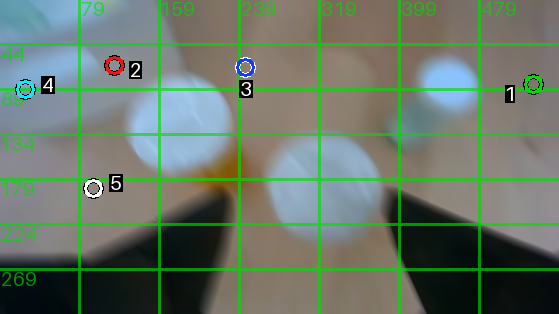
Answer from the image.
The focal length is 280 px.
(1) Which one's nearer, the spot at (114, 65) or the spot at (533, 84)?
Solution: the spot at (114, 65)
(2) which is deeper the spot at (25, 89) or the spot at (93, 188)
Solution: I think the spot at (93, 188).
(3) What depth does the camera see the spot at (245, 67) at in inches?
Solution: It's 8.2 inches away.
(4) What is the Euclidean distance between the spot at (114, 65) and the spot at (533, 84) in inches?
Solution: It's about 10.9 inches.
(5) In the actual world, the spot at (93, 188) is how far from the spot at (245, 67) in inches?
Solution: roughly 5.2 inches
